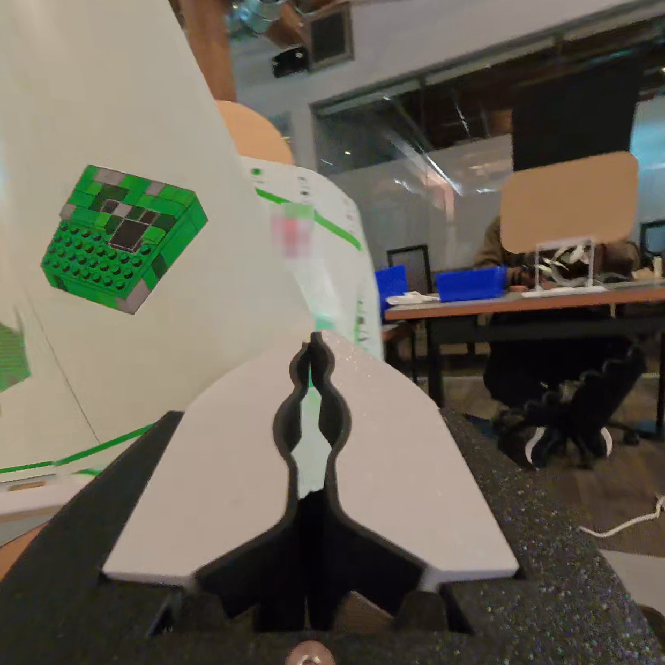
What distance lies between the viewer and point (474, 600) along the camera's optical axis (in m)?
0.058

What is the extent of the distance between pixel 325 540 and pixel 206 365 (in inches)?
3.03

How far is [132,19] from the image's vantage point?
138 mm

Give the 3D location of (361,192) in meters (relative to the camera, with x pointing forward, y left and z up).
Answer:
(3.912, -0.231, 1.188)

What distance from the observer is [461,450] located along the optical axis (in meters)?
0.084

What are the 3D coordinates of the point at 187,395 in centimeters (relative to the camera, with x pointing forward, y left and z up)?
(13.9, 4.9, -2.2)

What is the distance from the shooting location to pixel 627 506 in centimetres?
162.6

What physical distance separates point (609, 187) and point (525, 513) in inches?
57.39

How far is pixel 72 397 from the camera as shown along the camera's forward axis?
0.745 feet

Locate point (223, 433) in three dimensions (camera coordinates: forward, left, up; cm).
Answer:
(8.6, 2.3, -2.1)

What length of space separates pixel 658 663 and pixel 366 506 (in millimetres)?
42

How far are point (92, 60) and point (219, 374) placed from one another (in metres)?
0.106

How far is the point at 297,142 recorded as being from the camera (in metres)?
3.935

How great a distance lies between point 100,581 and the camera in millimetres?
58

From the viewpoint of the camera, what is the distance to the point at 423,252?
2596mm

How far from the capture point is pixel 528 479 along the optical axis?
0.255ft
